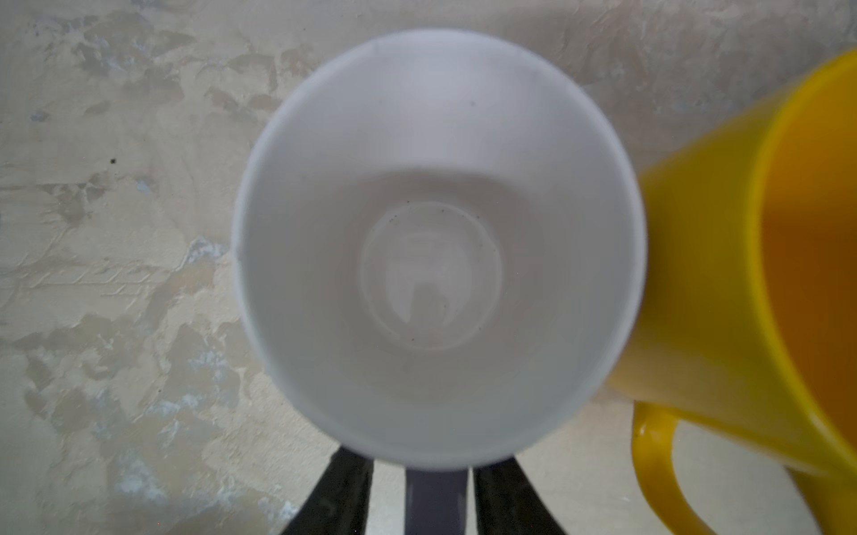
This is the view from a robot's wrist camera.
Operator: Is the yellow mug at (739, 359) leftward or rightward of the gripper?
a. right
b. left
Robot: a. right
